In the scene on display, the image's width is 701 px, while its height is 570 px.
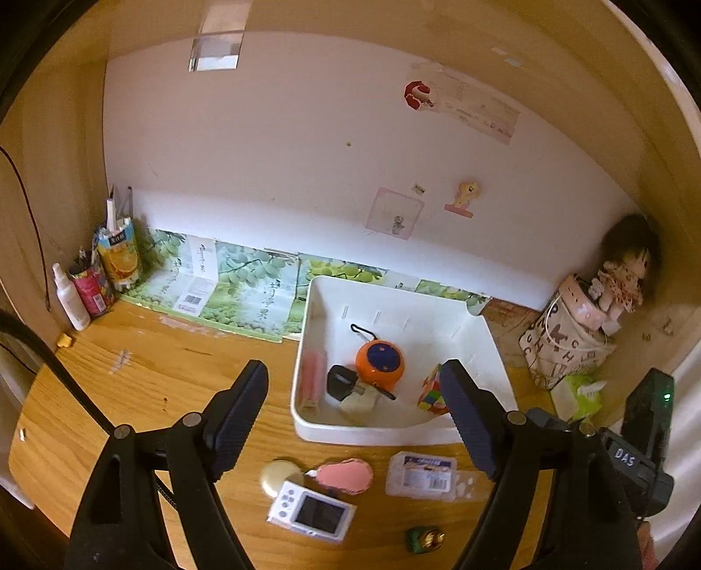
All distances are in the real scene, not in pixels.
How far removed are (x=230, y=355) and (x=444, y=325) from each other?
0.387 meters

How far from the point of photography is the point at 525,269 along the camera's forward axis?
435 mm

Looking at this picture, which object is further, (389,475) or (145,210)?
(145,210)

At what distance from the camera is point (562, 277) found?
1.445 ft

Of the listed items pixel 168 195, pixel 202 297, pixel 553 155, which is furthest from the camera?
pixel 202 297

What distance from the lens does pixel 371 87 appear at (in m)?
0.274

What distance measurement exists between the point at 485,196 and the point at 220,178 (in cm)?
40.2

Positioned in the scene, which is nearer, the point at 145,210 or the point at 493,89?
the point at 493,89

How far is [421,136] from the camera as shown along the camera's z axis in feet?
1.026

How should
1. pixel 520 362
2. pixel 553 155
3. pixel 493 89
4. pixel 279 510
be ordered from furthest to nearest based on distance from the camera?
1. pixel 520 362
2. pixel 553 155
3. pixel 493 89
4. pixel 279 510

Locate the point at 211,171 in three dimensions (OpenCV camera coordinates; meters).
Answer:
(-0.211, -0.174, 0.345)

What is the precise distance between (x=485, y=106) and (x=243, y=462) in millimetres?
557

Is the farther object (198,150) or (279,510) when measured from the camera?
(198,150)

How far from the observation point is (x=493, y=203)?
363mm

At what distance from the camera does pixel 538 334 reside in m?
0.479

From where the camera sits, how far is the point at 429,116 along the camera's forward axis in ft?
0.962

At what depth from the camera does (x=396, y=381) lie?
1.259 ft

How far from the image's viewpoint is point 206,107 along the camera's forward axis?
28.2 cm

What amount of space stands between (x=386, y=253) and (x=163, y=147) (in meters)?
0.413

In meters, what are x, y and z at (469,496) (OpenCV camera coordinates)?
(0.172, 0.301, 0.268)

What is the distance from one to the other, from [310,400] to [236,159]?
0.351m

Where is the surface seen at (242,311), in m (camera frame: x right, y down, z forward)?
(-0.188, 0.045, 0.440)

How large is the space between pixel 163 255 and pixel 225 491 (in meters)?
0.437
